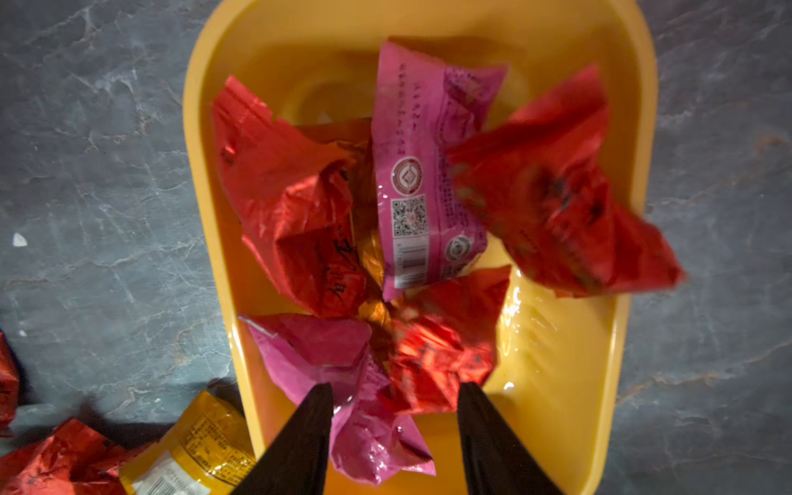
the red tea bag near column 532, row 182 lateral position vs fingertips: Right: 4.5 cm
the red tea bag near column 532, row 182 ahead of fingertips along the approach axis: 2.7 cm
Wrist-cam up/down from the gripper's centerline toward the red tea bag near column 532, row 182: Up
